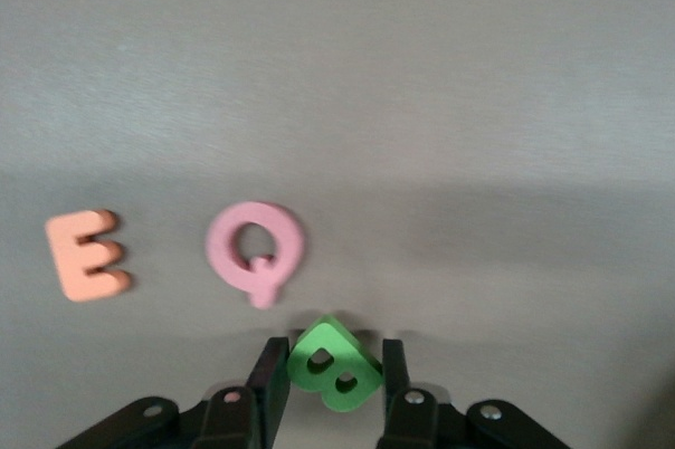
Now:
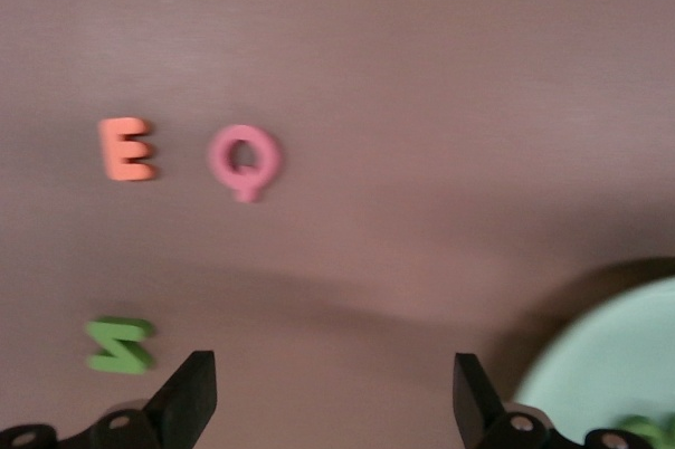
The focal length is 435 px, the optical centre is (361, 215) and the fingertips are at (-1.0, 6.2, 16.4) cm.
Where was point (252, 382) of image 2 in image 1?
out of view
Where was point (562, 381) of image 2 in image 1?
out of view
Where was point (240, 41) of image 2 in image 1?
[232, 90]
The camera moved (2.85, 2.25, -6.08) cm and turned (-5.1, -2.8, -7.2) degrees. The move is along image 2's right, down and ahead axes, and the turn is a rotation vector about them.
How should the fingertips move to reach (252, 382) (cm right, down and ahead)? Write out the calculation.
Match in image 1: out of view, so can't triangulate
Depth by eye ≈ 24.9 cm
Right of the camera = (x − centre x) × depth / focal length = (252 − 361) × 24.9 / 435 = -6.2 cm
Down from the camera = (y − centre y) × depth / focal length = (382 − 215) × 24.9 / 435 = 9.6 cm
From the fingertips = (right, down, depth) − fingertips = (-6.2, 9.6, 24.9) − (-1.0, 6.2, 16.4) = (-5.2, 3.4, 8.5) cm
Between the fingers? no
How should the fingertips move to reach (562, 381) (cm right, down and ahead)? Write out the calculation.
Match in image 1: out of view, so can't triangulate
Depth by eye ≈ 22.9 cm
Right of the camera = (x − centre x) × depth / focal length = (562 − 361) × 22.9 / 435 = 10.6 cm
Down from the camera = (y − centre y) × depth / focal length = (381 − 215) × 22.9 / 435 = 8.7 cm
From the fingertips = (right, down, depth) − fingertips = (10.6, 8.7, 22.9) − (-1.0, 6.2, 16.4) = (11.6, 2.5, 6.5) cm
Between the fingers? no
